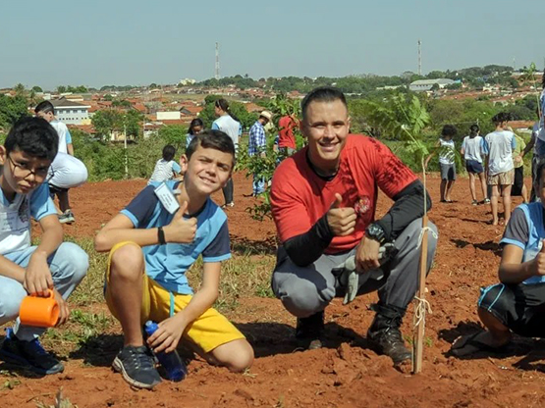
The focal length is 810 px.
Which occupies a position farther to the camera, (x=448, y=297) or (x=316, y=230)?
(x=448, y=297)

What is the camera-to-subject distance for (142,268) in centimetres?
385

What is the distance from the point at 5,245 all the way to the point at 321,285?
166 centimetres

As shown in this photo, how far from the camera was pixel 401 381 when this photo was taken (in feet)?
12.7

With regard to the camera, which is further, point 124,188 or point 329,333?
point 124,188

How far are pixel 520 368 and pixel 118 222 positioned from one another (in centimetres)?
222

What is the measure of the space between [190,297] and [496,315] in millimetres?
1628

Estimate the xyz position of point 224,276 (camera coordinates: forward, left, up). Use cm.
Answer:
(686, 41, -61)

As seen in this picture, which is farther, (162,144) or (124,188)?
(162,144)

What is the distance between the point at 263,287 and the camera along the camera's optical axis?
6.44 m

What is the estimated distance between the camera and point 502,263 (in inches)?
169

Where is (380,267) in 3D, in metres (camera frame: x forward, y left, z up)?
(4.41, -0.59, -0.35)

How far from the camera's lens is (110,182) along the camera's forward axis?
1864 centimetres

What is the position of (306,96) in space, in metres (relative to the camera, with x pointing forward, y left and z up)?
(4.37, -0.19, 0.58)

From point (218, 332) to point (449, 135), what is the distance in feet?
29.1

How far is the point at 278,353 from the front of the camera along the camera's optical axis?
4.67 metres

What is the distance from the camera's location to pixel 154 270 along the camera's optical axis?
4.22 m

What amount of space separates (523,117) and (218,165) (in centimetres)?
3283

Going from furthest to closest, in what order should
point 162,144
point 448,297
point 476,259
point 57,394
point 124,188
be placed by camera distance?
point 162,144 → point 124,188 → point 476,259 → point 448,297 → point 57,394

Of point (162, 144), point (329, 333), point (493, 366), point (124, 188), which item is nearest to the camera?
point (493, 366)

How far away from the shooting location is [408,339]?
4682mm

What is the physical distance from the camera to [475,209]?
13.4m

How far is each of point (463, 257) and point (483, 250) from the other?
0.63 m
